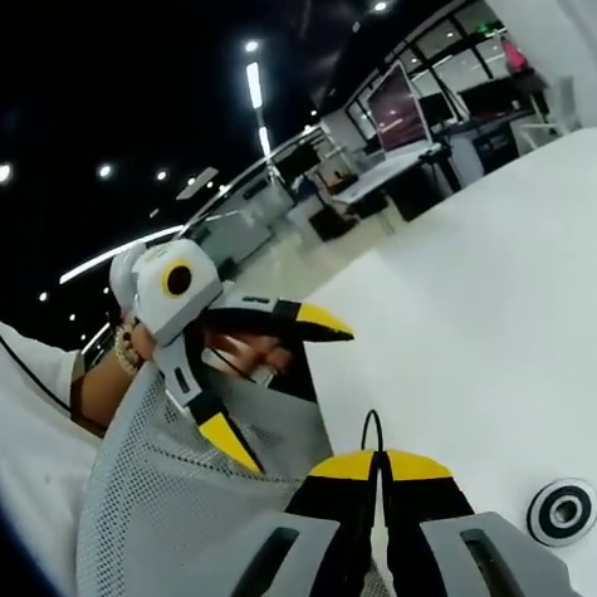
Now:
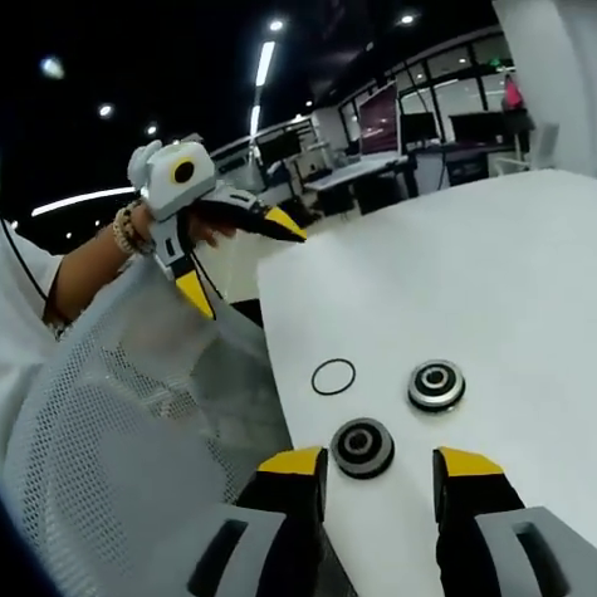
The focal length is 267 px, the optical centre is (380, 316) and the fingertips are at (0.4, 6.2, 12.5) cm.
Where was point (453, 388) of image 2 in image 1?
[587, 522]
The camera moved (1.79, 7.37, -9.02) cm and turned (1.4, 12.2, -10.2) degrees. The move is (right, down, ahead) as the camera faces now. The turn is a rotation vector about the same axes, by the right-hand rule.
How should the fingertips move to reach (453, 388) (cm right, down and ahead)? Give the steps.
Match in image 1: (587, 522)
Lens distortion: too large to triangulate
Depth by eye ≈ 18.0 cm
Right of the camera ≈ 5.1 cm
Down from the camera ≈ 5.1 cm
Offset = (right, down, depth) - fingertips = (5.1, 5.1, 18.0) - (0.4, 6.2, 12.5) = (4.7, -1.1, 5.5) cm
Between the fingers? no
